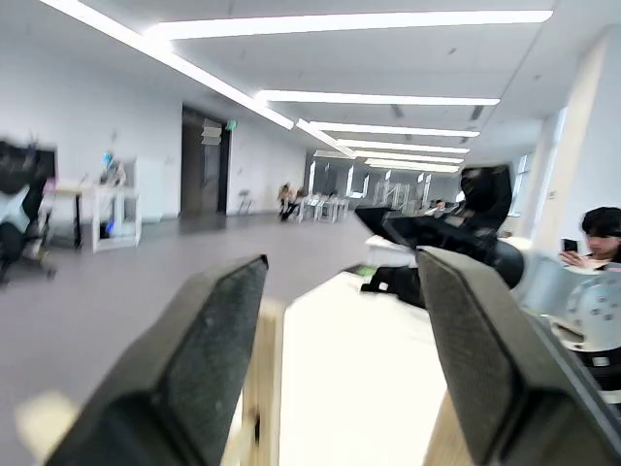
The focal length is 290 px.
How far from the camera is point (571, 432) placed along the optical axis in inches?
1.85

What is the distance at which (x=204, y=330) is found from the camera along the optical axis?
0.199 feet

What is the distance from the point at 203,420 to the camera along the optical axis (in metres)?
0.060

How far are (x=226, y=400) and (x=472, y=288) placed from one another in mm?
63

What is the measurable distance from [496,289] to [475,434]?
3.2cm

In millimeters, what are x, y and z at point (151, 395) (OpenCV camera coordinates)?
(-27, 23, 47)

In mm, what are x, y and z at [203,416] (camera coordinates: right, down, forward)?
(-24, 35, 61)

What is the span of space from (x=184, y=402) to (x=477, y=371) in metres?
0.060

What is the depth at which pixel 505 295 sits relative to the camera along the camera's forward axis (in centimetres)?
6.5

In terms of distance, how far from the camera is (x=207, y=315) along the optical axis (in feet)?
0.205

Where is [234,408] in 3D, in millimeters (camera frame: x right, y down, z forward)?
(-23, 42, 77)

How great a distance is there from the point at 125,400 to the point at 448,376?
72 mm

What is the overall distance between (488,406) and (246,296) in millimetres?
63

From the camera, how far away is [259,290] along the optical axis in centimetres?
9.5

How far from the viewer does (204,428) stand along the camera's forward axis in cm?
6.1

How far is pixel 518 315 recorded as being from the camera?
0.061 metres

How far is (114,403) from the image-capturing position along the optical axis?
0.149 ft
